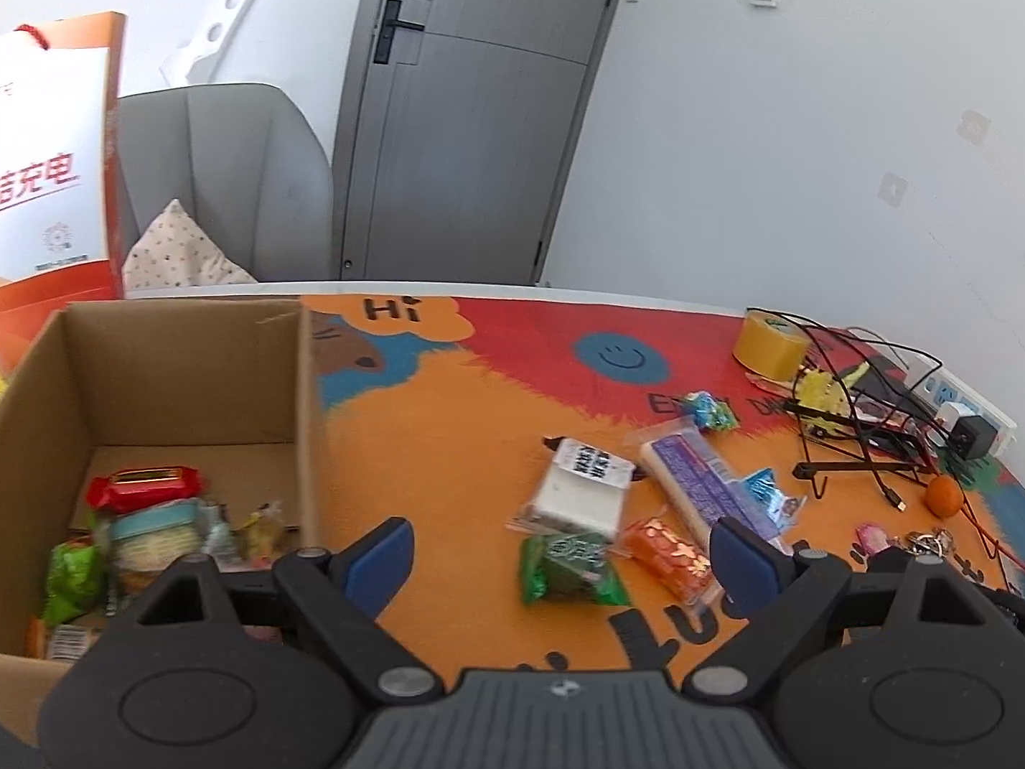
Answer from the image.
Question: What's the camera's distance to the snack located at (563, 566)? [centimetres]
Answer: 24.8 centimetres

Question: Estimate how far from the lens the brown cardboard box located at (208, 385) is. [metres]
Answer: 0.252 metres

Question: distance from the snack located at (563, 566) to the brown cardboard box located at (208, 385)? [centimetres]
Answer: 21.8 centimetres

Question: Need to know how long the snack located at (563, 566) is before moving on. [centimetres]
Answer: 4.8 centimetres

